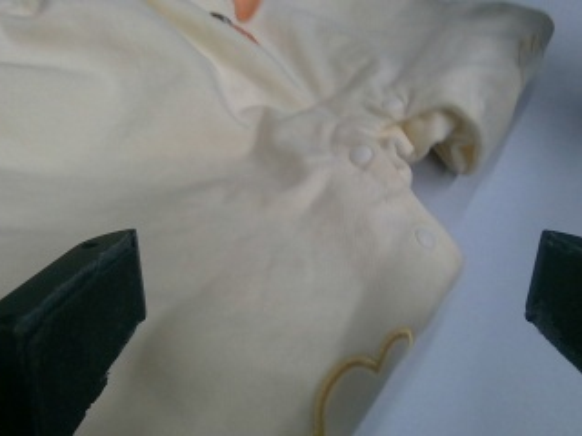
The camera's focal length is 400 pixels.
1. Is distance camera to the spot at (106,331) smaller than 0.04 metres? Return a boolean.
false
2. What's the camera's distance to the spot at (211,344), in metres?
about 0.128 metres
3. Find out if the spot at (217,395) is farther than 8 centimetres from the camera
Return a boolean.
true
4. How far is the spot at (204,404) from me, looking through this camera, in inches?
about 4.8 inches
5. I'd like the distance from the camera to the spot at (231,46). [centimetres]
about 22.4 centimetres
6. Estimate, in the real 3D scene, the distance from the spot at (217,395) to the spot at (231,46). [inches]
about 7.2 inches
